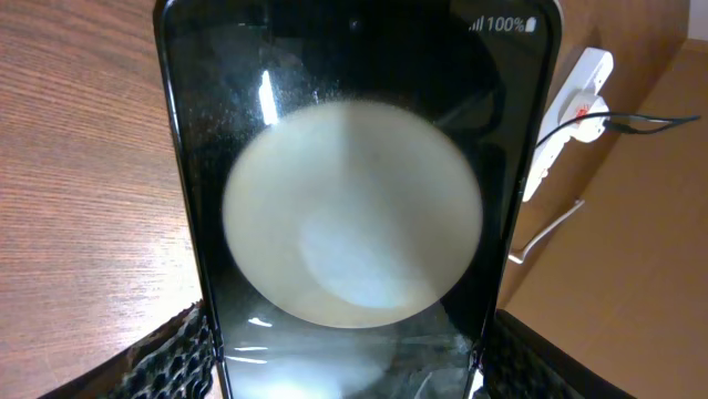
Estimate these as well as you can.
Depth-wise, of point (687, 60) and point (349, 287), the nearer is point (349, 287).
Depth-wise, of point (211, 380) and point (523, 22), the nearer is point (523, 22).
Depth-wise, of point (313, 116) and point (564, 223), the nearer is point (313, 116).
